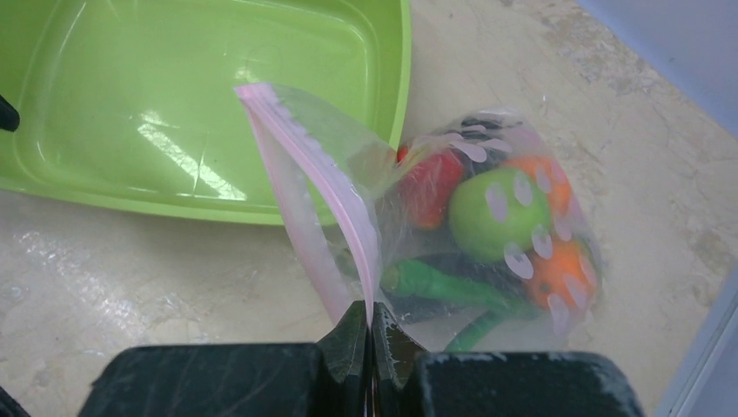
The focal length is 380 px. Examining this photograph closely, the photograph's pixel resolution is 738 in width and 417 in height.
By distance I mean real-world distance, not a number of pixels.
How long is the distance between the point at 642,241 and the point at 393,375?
0.475 m

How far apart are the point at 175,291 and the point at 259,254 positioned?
0.080 metres

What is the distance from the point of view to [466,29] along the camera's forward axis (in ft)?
1.455

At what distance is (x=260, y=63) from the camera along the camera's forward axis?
0.393m

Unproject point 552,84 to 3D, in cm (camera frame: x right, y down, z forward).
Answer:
(20.8, -15.2, 44.3)

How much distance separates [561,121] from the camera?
434 millimetres

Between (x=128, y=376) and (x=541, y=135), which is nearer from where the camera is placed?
(x=128, y=376)

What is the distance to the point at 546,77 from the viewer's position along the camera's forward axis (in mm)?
444

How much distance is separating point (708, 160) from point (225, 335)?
0.575 meters

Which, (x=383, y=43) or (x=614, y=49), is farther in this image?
(x=614, y=49)

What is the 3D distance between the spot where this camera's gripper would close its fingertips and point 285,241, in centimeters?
22.9

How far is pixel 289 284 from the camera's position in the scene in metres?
0.352

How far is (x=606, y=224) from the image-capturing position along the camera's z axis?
0.412 m

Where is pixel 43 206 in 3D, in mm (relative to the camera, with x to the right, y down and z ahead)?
(-300, -6, 337)

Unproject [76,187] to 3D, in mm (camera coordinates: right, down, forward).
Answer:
(-268, -23, 334)

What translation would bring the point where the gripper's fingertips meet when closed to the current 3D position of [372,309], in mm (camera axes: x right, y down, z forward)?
(1, -4, -22)

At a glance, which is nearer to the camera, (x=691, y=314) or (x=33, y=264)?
(x=33, y=264)

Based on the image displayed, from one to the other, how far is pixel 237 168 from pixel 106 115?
13.4 centimetres

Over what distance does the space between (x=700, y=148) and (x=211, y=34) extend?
0.580 metres

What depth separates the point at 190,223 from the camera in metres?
0.352

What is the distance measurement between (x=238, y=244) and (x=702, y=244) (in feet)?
1.654

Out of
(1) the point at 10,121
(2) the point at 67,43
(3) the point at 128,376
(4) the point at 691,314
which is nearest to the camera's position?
(3) the point at 128,376

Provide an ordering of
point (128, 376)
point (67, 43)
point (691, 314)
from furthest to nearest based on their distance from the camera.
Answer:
1. point (691, 314)
2. point (67, 43)
3. point (128, 376)

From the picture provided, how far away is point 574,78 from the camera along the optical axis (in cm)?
45.0

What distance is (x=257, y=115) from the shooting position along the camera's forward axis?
145 millimetres

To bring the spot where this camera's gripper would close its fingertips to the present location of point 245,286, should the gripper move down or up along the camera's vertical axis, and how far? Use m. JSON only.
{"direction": "down", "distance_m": 0.031}

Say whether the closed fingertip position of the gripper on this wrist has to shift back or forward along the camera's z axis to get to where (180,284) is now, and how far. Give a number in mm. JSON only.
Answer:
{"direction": "forward", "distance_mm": 193}
